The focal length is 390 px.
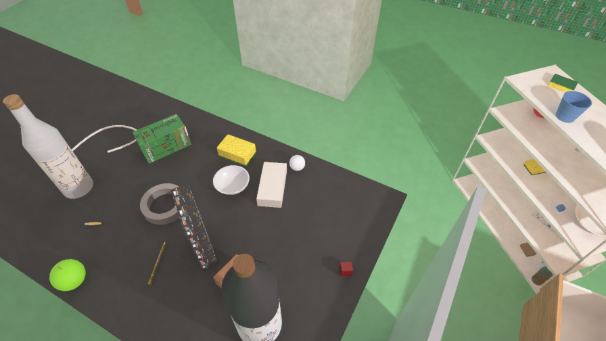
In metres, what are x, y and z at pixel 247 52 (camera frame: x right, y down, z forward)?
(-0.380, -0.804, 2.622)

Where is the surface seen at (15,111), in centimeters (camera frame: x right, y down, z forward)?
(-59.1, -12.1, 79.1)

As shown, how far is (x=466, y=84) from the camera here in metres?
2.619

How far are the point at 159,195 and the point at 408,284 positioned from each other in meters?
1.209

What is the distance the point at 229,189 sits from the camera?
101.1 centimetres

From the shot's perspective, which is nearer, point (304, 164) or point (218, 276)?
point (218, 276)

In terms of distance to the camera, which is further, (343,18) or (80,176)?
(343,18)

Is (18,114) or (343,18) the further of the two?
(343,18)

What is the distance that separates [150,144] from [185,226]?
0.393m

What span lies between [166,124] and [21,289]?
4.177 ft

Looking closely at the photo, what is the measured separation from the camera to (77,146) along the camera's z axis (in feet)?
3.619

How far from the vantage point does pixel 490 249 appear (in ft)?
6.048

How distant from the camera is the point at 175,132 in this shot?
104.9 cm

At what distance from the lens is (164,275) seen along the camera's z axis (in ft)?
2.841

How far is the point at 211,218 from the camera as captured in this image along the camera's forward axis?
0.959m

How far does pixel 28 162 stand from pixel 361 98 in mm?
1905

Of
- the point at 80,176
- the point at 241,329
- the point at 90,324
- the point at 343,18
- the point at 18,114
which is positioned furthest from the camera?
the point at 343,18

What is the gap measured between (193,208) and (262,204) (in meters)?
0.249

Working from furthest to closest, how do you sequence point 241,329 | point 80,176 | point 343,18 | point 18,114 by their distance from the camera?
point 343,18, point 80,176, point 18,114, point 241,329

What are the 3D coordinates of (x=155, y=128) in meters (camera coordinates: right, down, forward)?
(-0.402, -0.115, 1.052)

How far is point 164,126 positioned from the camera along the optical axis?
3.467ft

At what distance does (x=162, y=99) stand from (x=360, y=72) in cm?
165.5

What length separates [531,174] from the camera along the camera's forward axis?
167.5 centimetres
